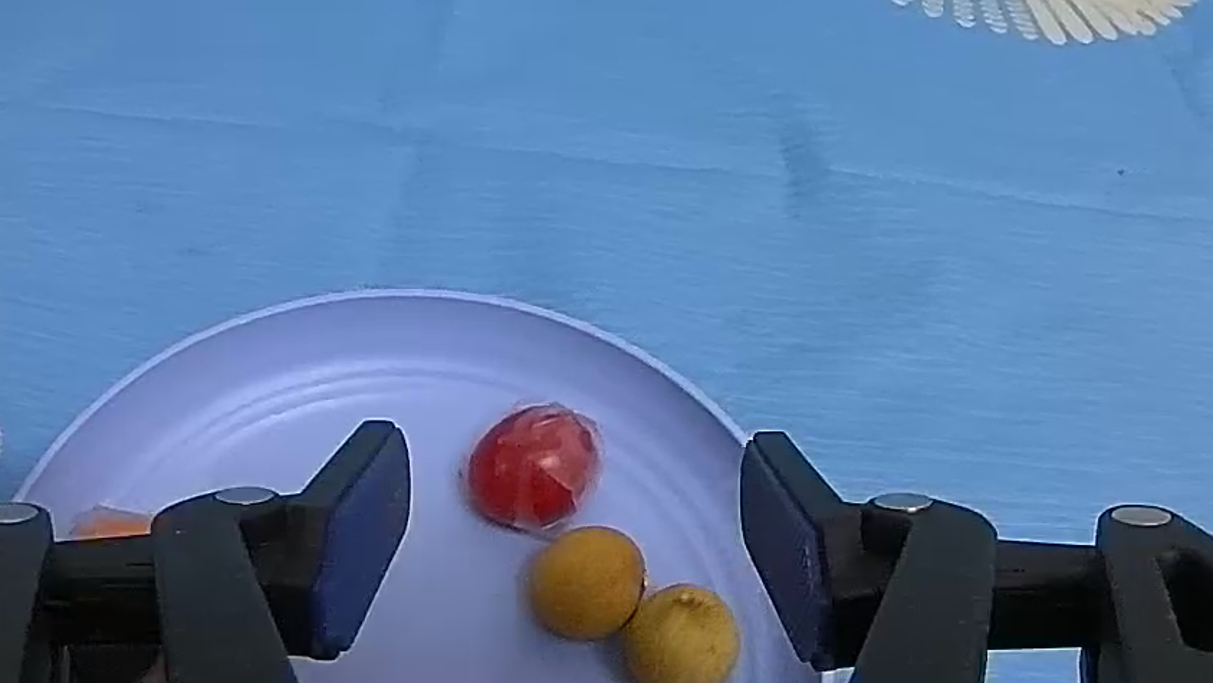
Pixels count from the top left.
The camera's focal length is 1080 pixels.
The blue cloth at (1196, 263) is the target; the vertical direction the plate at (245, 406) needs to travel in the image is up.
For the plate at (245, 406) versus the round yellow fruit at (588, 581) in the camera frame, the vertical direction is up.
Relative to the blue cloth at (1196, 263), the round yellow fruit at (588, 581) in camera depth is closer.
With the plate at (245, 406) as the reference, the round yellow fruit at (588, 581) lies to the right in the picture.
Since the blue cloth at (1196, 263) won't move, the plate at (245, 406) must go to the right in the image to meet it.
